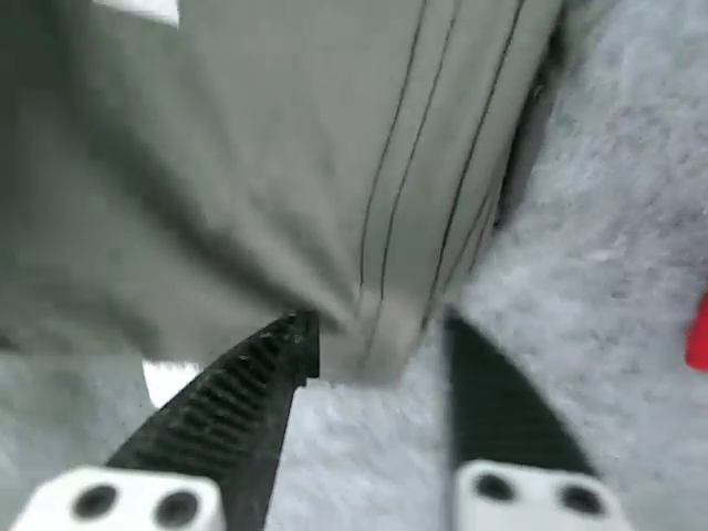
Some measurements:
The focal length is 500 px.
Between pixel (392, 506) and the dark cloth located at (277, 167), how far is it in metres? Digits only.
0.142
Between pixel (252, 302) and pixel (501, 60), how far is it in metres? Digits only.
0.097
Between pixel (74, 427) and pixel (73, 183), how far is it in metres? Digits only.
0.098
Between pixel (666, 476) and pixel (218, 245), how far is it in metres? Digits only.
0.183
